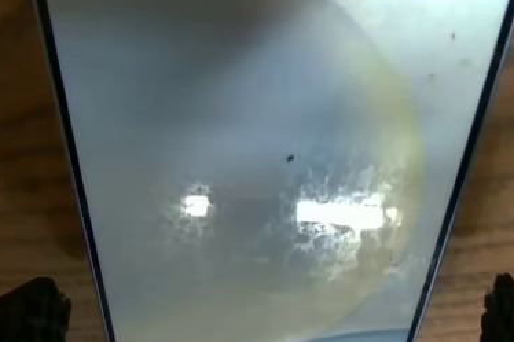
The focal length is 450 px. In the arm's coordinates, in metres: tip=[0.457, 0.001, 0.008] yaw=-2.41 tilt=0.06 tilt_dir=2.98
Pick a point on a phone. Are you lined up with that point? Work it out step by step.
Phone: at (279, 146)
Spot straight below the gripper: (275, 290)
Offset right in the image ≈ 0.000 m
Offset up in the image ≈ 0.036 m
Image right, in the arm's axes = (cos(yaw), sin(yaw)) = (cos(-2.41), sin(-2.41)) = (-0.744, -0.668)
Image up, in the arm's axes = (-sin(yaw), cos(yaw)) = (0.668, -0.744)
Move = offset right × image right + offset up × image up = 0.000 × (-0.744, -0.668) + 0.036 × (0.668, -0.744) = (0.024, -0.027) m
Goal = tip + move = (0.457, 0.001) + (0.024, -0.027) = (0.481, -0.026) m
Distance to move = √(0.024² + (-0.027)²) = 0.036 m
Lined up (within 0.02 m)? 0.036 ≥ 0.02, so no
